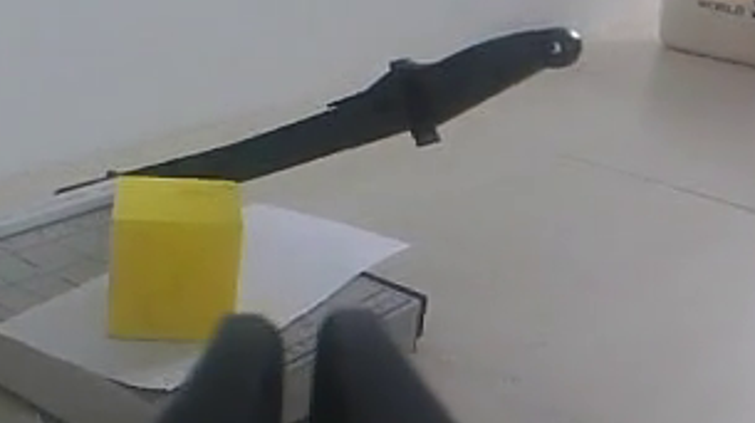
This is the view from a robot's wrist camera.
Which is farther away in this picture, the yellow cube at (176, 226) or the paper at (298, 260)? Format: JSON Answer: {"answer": "paper"}
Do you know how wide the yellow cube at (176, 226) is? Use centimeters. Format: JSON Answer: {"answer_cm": 6.0}
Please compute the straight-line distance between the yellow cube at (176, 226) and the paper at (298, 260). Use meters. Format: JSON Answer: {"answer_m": 0.122}
